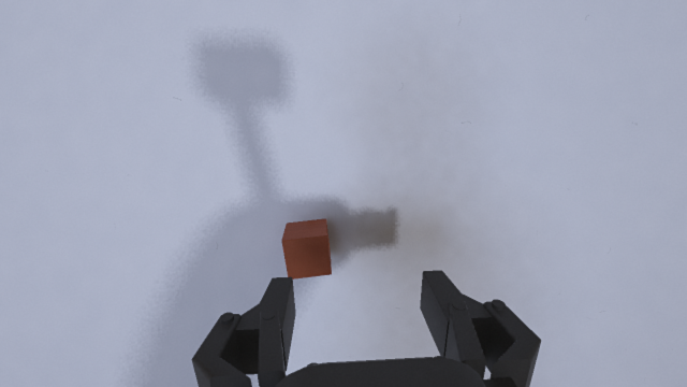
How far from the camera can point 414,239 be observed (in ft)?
0.750

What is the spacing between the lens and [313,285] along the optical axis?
0.234 meters

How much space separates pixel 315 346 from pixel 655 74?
33.1cm

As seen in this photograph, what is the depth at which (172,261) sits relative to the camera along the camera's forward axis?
0.718 ft

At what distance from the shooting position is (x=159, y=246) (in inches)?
8.45

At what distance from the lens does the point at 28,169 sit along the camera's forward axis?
19.1 cm

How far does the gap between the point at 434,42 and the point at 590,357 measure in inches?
12.98

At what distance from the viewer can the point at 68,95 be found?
7.09 inches

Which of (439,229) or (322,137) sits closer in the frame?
(322,137)

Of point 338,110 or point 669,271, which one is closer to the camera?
point 338,110

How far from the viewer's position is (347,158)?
0.205m

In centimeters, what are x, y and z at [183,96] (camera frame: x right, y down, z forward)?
(-10.3, -6.2, 18.5)

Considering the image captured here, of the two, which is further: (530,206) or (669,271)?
(669,271)

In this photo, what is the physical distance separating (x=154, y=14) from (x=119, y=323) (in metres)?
0.228

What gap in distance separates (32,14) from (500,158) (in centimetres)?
30.9

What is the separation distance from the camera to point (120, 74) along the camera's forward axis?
0.179 meters

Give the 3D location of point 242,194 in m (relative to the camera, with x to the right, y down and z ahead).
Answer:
(-0.073, 0.000, 0.207)
